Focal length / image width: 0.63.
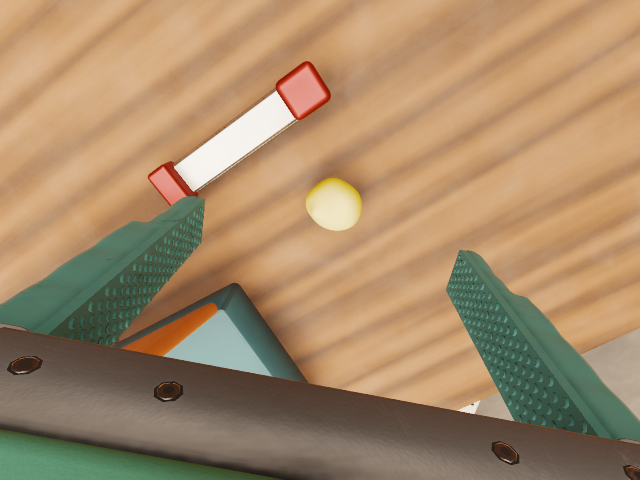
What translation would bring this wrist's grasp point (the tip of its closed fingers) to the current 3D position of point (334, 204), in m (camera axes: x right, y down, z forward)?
(0.006, -0.028, 0.085)

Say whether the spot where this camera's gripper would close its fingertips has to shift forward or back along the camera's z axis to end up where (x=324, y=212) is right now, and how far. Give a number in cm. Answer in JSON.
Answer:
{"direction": "forward", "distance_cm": 9.2}

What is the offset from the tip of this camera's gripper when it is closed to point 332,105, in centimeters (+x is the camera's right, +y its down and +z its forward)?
(0.5, -10.4, 10.0)

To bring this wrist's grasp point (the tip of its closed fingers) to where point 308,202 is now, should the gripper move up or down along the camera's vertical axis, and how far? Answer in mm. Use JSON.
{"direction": "up", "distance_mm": 32}

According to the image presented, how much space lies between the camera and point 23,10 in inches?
11.62

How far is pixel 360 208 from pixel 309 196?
1.57 inches

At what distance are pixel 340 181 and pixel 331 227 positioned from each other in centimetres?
3.5

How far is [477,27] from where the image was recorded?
28.5 cm

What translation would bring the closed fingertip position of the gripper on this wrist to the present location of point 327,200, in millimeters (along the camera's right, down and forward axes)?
(1, -32, 88)

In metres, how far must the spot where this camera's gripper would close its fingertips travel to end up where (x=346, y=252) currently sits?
0.14

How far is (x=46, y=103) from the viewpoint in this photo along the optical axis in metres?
0.32

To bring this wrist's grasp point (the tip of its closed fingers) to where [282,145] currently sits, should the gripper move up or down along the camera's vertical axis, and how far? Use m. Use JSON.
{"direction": "up", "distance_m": 0.077}

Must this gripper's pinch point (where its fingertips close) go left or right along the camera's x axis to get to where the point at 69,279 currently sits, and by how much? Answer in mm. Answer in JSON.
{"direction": "left", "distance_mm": 74}

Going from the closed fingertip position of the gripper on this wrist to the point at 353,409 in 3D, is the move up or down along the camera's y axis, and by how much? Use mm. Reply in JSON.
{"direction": "down", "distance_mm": 27}

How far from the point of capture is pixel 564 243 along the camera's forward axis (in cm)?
33.9

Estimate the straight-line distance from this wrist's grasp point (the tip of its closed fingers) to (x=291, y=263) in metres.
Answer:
0.15

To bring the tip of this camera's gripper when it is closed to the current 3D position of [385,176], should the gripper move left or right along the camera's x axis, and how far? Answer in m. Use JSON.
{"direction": "right", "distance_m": 0.048}

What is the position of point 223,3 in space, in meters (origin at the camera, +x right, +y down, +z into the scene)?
(-0.068, -0.166, 0.288)

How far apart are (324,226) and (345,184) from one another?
0.119 feet

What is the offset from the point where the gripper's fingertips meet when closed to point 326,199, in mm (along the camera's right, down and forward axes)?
(0, -32, 89)
